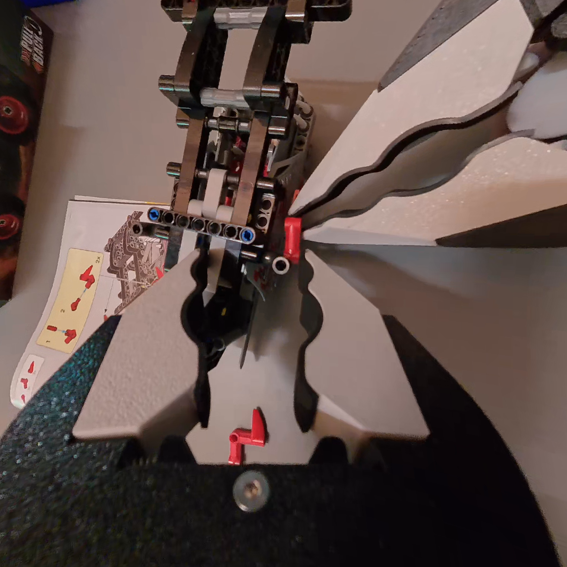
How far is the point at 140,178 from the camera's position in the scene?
0.774 ft

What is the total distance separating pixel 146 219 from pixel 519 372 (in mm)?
260

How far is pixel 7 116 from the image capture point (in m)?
0.235

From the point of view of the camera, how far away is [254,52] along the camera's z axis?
118mm

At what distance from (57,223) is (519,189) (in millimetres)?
315

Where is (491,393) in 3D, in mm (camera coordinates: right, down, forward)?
(111, 60, 177)

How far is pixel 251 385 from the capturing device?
0.668ft

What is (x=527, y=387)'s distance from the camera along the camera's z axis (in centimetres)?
17.4

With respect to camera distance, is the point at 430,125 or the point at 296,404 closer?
the point at 296,404

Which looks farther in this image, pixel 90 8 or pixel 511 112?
pixel 90 8

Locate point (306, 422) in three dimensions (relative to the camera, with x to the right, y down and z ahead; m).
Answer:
(0.005, 0.036, 0.078)

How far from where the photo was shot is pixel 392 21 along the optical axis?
0.205 m

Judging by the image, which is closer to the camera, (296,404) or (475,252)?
(296,404)

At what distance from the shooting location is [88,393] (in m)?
0.065

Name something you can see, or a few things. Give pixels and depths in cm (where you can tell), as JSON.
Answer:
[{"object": "half-built black Lego model", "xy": [229, 81]}, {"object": "open instruction booklet", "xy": [71, 294], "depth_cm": 23.7}]

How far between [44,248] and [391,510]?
317 mm

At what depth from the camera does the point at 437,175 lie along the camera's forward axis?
192mm

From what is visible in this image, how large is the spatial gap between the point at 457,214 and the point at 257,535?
0.114 metres
